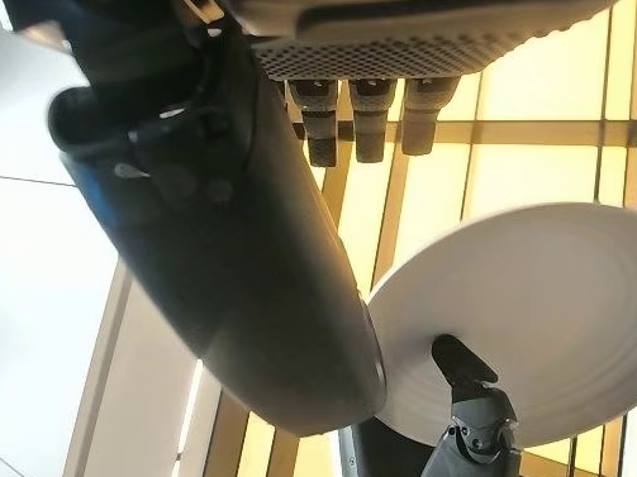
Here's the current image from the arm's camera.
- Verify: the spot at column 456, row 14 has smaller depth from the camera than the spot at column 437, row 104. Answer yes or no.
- yes
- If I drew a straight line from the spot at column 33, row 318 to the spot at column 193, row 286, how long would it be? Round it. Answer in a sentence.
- A straight line from the spot at column 33, row 318 to the spot at column 193, row 286 would be 44 in long.
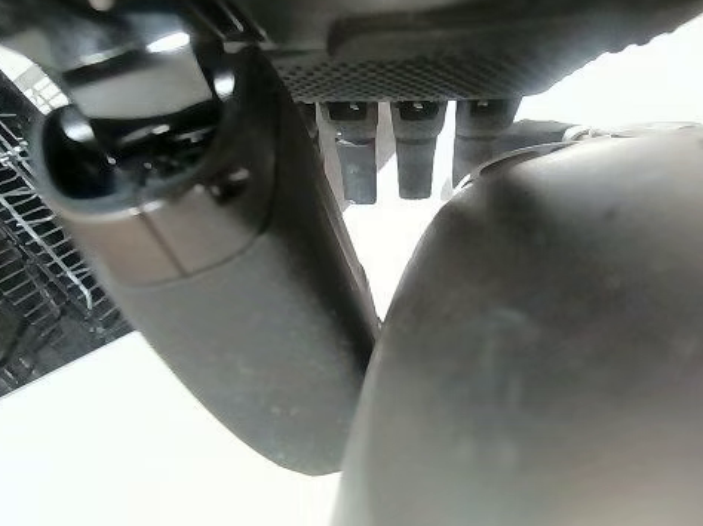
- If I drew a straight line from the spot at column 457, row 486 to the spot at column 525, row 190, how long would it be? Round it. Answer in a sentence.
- A straight line from the spot at column 457, row 486 to the spot at column 525, row 190 would be 2 in long.
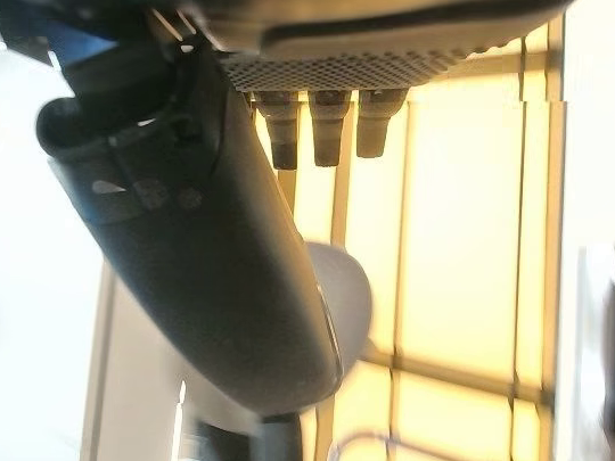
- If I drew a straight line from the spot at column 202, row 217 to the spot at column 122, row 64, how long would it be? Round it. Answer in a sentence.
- A straight line from the spot at column 202, row 217 to the spot at column 122, row 64 would be 1 in long.
